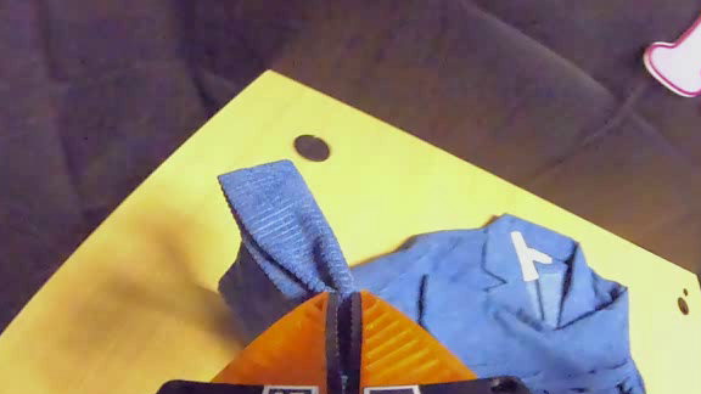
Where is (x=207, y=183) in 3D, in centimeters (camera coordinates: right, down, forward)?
(-17.1, -1.6, 44.5)

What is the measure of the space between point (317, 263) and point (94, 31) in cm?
50.0

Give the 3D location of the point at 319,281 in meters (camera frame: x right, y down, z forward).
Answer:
(-0.013, 0.041, 0.162)

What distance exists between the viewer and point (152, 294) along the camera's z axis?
336 millimetres

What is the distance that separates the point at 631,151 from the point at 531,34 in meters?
0.271

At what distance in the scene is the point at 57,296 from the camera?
290 millimetres

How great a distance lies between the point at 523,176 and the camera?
0.584 metres

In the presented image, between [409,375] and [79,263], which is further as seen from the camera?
[79,263]

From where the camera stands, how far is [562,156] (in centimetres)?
52.5

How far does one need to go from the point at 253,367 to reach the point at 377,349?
35mm

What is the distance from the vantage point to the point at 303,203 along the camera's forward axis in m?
0.183

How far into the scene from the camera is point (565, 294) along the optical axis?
1.542ft

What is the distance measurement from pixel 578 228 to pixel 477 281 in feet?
0.995

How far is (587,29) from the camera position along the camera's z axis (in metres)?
0.356

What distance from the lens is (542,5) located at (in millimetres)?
346

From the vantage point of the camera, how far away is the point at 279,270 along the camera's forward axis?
16.8 cm

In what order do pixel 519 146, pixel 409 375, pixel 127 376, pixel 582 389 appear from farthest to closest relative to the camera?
pixel 519 146 > pixel 582 389 > pixel 127 376 > pixel 409 375

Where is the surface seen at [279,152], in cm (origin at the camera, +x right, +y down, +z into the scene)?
(-9.4, -6.5, 50.1)

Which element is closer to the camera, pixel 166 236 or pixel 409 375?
pixel 409 375

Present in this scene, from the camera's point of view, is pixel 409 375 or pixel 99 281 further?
pixel 99 281

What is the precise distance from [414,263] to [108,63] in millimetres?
522

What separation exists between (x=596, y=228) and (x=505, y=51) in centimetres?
44.9

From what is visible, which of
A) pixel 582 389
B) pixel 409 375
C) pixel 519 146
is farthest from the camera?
pixel 519 146
